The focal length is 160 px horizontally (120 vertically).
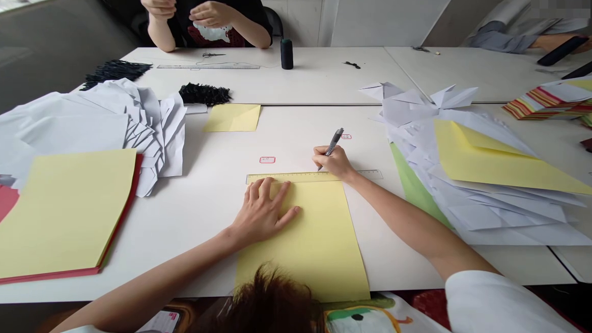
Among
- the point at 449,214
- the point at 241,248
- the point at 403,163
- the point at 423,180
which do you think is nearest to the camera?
the point at 241,248

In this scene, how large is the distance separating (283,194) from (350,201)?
5.60 inches

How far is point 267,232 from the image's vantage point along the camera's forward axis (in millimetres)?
272

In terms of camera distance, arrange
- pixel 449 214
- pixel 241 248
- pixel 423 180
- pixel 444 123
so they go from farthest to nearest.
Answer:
pixel 444 123, pixel 423 180, pixel 449 214, pixel 241 248

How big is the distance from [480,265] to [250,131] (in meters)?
0.556

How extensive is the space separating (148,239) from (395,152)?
592 millimetres

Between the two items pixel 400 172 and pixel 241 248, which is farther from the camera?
pixel 400 172

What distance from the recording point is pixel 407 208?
0.868 feet

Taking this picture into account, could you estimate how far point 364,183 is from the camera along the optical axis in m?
0.306

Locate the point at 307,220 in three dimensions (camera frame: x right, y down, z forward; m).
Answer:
(0.023, 0.142, 0.309)

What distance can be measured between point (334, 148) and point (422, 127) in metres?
0.325

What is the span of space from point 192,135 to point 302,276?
19.82 inches

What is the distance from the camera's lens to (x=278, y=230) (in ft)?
0.918

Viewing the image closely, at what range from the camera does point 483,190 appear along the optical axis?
1.052 feet

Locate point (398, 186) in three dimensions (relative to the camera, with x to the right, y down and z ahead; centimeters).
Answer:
(23.3, 6.1, 35.5)

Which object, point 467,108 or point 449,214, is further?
point 467,108

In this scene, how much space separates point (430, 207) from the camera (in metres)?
0.323

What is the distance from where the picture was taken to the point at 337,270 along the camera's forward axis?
10.16 inches

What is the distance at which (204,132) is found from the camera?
46.1cm

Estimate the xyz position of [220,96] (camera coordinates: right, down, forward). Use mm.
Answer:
(-237, -290, 526)

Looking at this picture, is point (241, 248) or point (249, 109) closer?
point (241, 248)

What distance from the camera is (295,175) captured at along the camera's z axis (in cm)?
37.0

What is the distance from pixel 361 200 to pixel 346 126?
0.291 metres
